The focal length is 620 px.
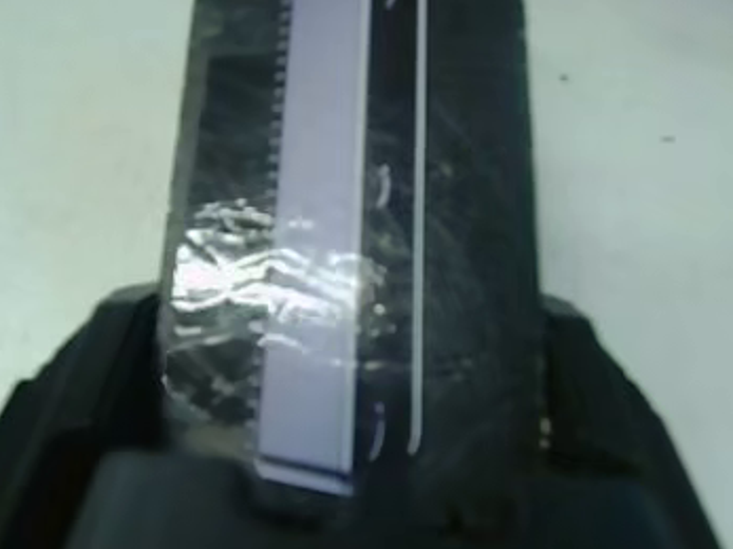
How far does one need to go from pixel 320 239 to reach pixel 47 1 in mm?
120

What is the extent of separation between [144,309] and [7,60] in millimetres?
97

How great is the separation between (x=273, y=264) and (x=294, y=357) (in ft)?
0.050

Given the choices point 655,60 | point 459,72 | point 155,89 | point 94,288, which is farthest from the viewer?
point 655,60

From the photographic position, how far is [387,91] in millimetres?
105

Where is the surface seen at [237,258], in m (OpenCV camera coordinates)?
(-0.020, -0.002, 0.096)

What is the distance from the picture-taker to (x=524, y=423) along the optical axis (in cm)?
8.4

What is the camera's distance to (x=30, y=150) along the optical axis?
0.144 meters

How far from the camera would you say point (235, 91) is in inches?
4.21

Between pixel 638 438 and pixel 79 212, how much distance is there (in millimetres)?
120

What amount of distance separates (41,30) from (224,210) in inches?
3.89

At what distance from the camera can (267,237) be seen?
0.317 feet

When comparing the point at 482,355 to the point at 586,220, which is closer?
the point at 482,355

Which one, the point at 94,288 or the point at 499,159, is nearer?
the point at 499,159

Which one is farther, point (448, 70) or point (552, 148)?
point (552, 148)

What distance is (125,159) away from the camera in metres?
0.147

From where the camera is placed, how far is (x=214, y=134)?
0.342 feet

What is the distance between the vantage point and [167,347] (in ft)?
0.300

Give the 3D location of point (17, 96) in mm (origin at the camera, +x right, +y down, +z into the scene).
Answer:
(-83, -42, 150)

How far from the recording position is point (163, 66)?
16.1cm

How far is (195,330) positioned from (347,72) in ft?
0.160

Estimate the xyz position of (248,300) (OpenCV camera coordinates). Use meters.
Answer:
(-0.018, 0.004, 0.093)

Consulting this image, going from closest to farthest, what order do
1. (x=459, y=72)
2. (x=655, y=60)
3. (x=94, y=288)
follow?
(x=459, y=72) → (x=94, y=288) → (x=655, y=60)
